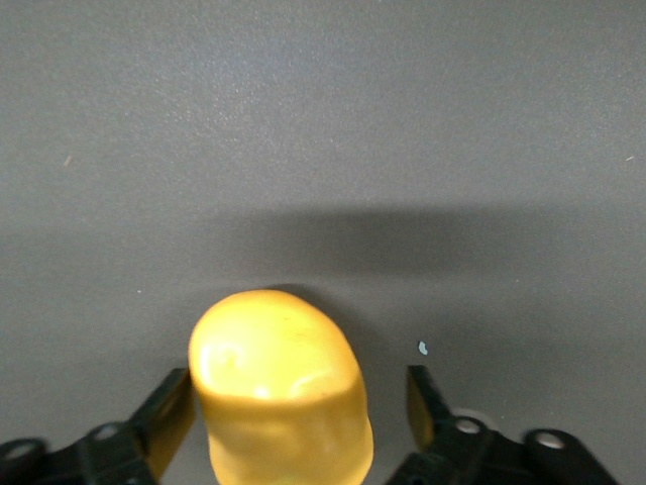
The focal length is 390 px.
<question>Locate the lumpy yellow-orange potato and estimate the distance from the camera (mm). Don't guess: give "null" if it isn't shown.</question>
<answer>(278, 378), 121 mm</answer>
